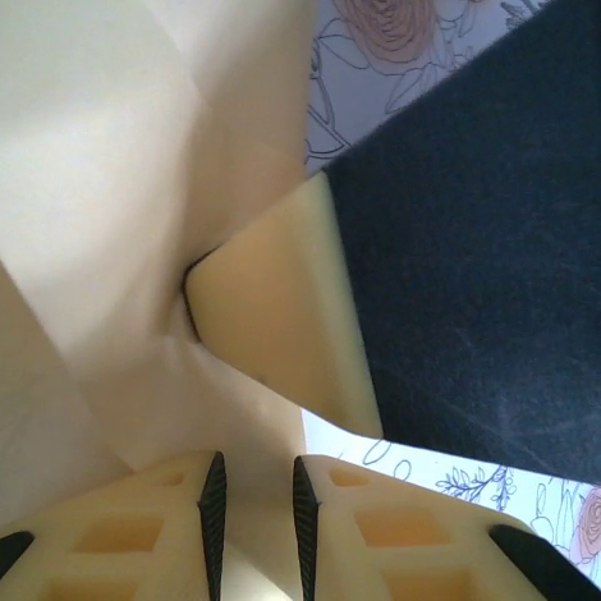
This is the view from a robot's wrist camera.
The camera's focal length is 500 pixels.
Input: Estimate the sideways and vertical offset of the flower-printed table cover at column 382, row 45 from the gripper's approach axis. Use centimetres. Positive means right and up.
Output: (3.0, 7.4)
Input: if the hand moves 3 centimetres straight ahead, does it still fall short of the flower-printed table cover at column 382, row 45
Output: Yep.
